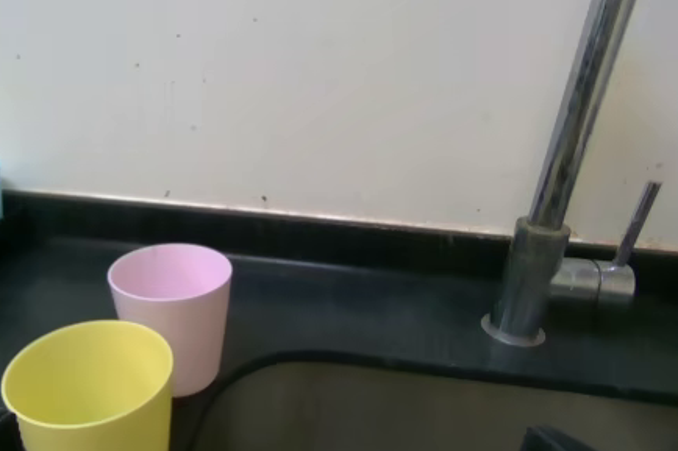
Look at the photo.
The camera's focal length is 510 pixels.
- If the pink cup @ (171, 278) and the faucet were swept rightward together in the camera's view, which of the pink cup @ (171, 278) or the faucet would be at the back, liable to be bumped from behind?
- the pink cup
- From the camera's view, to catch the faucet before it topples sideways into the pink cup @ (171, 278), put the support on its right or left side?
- left
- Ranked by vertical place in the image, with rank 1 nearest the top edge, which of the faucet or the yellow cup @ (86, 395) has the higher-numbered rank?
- the yellow cup
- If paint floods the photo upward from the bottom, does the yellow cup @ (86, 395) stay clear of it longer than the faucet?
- no
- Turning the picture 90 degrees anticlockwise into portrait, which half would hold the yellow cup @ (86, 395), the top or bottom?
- bottom
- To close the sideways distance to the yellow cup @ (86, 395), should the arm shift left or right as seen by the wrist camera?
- left
